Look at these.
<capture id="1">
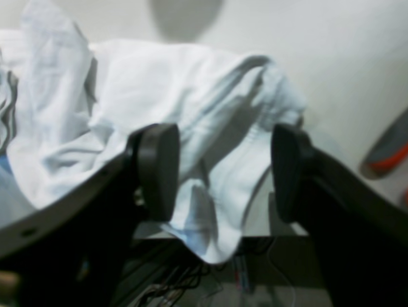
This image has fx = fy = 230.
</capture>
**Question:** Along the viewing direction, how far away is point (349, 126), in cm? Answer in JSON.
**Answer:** {"value_cm": 16.1}

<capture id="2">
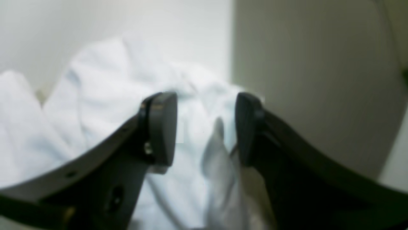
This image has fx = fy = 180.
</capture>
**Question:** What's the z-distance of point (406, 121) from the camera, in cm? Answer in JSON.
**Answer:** {"value_cm": 14.9}

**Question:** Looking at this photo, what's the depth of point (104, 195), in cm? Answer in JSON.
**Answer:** {"value_cm": 6.0}

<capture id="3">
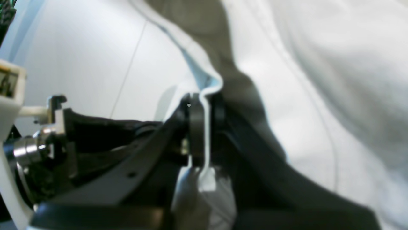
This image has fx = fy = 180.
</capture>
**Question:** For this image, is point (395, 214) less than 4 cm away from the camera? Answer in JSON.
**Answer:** {"value": false}

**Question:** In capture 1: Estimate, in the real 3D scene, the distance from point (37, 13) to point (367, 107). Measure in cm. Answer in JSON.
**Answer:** {"value_cm": 28.3}

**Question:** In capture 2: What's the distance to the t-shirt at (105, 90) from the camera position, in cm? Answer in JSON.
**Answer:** {"value_cm": 12.3}

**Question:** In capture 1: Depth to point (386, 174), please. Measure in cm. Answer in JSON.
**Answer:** {"value_cm": 15.3}

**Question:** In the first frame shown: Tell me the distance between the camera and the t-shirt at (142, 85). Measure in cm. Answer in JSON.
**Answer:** {"value_cm": 18.4}

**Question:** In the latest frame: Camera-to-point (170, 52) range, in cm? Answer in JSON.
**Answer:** {"value_cm": 19.5}

